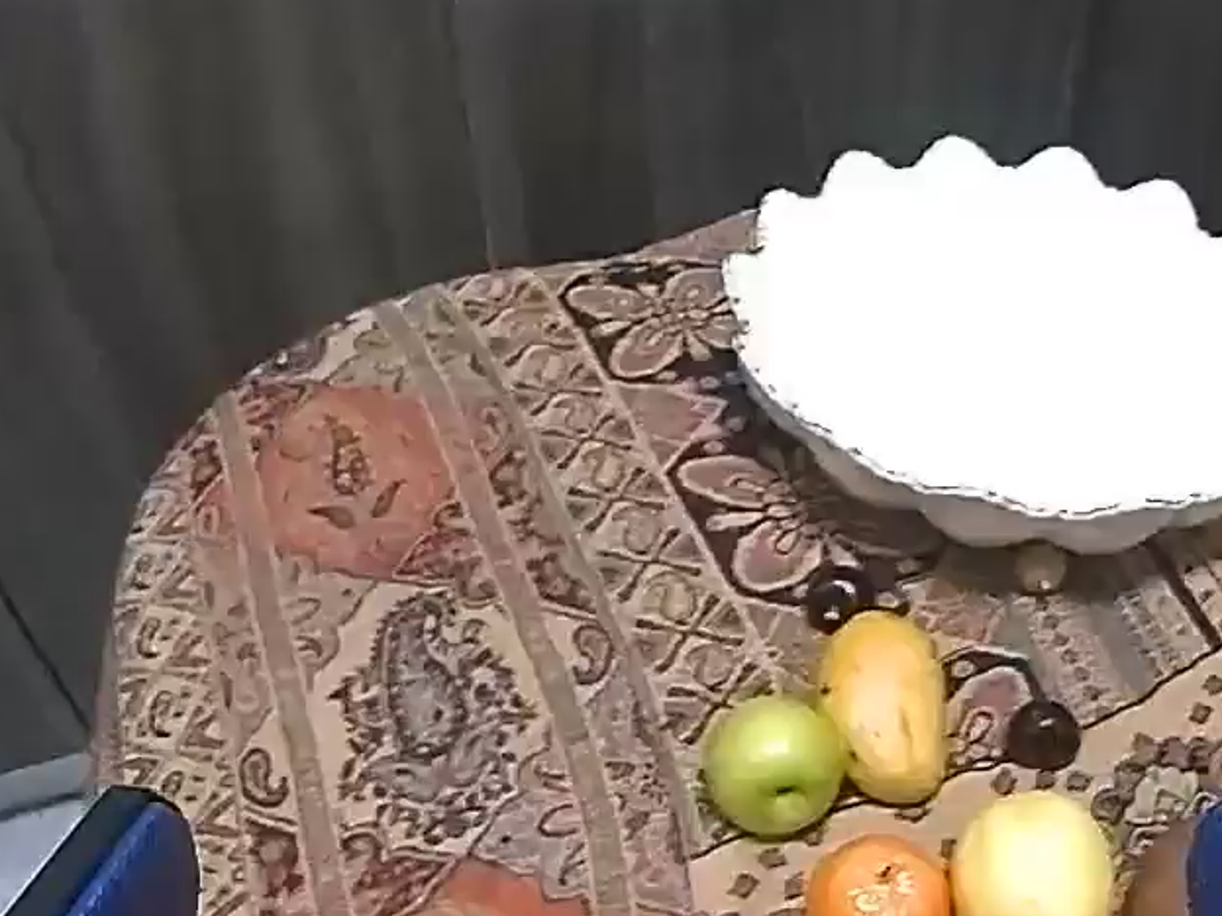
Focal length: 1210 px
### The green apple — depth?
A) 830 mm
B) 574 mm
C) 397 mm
C

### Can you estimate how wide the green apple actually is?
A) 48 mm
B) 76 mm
A

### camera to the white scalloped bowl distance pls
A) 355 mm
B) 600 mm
B

